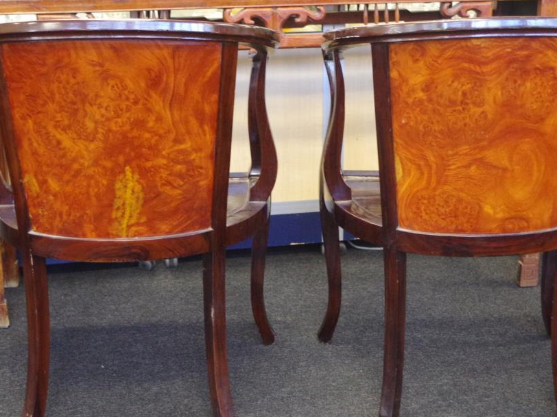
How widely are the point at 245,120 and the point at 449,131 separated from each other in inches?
43.3

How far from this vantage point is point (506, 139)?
4.43 ft

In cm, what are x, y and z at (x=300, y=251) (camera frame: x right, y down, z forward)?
(7, 14, 256)

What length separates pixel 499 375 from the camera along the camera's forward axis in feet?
5.68

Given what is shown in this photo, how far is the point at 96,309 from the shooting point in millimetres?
2147

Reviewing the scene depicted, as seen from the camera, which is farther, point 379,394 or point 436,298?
point 436,298

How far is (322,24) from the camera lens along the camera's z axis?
2.26m

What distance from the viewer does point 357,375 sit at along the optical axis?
1.74m

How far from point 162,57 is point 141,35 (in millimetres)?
51

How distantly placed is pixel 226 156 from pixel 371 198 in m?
0.42

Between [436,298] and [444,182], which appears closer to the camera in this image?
[444,182]

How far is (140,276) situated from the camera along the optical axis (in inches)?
93.2

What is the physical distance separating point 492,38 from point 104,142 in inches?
26.3

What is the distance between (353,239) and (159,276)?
2.14 ft

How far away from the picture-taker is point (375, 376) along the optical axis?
1734mm

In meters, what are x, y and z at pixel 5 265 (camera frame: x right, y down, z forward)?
(-0.79, 0.16, 2.30)

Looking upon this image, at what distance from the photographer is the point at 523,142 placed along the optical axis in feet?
4.45

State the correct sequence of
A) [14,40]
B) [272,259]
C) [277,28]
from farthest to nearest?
[272,259] → [277,28] → [14,40]

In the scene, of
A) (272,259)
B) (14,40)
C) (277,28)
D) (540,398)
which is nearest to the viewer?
(14,40)

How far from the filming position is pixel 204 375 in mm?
1761

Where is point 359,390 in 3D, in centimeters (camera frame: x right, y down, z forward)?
(17, 39, 168)

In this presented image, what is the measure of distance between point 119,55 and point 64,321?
998 millimetres

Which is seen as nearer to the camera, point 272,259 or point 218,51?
point 218,51
